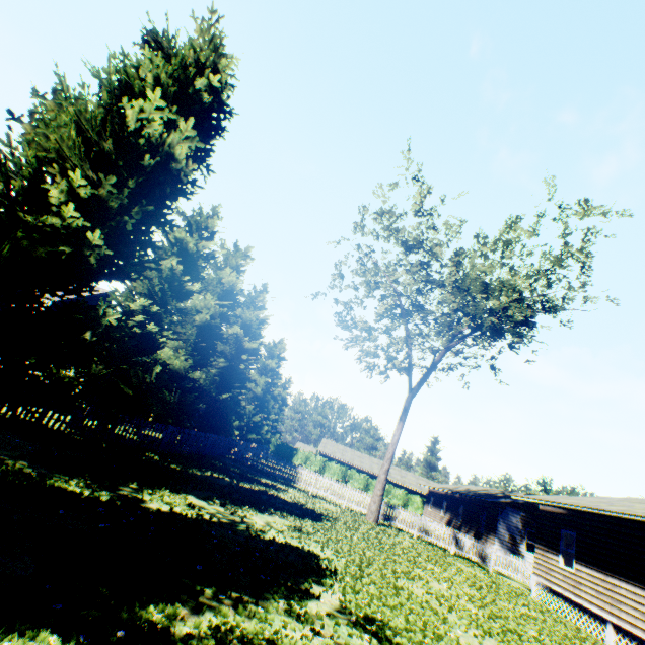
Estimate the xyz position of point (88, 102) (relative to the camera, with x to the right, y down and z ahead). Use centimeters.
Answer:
(-572, -536, 794)

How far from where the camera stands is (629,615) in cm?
1159

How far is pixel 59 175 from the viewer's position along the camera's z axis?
26.1ft

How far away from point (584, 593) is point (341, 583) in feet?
44.5

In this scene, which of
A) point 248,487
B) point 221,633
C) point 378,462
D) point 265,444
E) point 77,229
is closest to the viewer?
point 221,633

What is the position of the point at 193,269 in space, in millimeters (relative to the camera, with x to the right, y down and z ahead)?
(-5679, -2320, 14255)

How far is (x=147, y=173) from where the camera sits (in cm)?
885

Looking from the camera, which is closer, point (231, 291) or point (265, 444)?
point (231, 291)

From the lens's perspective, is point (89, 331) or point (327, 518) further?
point (327, 518)

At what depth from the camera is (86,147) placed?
8423mm

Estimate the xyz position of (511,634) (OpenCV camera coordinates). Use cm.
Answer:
(497, 820, 854)

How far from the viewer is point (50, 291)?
28.4 ft

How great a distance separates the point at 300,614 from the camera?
497cm

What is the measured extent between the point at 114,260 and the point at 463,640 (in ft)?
39.9

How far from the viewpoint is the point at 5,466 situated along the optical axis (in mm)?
5873

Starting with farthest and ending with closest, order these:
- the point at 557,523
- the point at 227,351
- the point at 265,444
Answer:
the point at 265,444
the point at 227,351
the point at 557,523

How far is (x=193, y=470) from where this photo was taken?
13269mm

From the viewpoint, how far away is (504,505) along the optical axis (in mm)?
25414

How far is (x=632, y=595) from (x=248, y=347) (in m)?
21.6

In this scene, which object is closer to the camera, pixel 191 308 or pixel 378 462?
pixel 191 308

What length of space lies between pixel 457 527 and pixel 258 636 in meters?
34.4

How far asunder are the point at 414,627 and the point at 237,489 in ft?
27.0

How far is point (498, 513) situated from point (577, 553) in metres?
11.7
